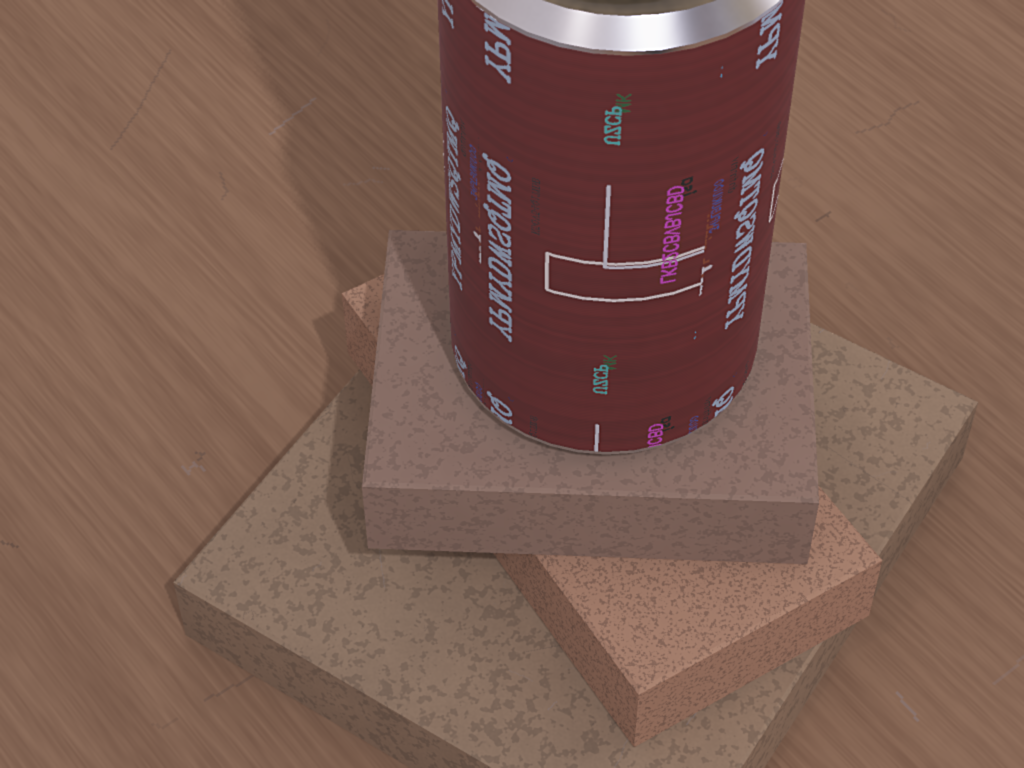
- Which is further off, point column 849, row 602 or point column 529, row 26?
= point column 849, row 602
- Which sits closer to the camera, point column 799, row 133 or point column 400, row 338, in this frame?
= point column 400, row 338
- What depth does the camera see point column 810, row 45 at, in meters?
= 0.637
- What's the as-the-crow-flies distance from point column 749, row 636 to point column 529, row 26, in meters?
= 0.156
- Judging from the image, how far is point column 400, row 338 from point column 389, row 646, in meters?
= 0.069
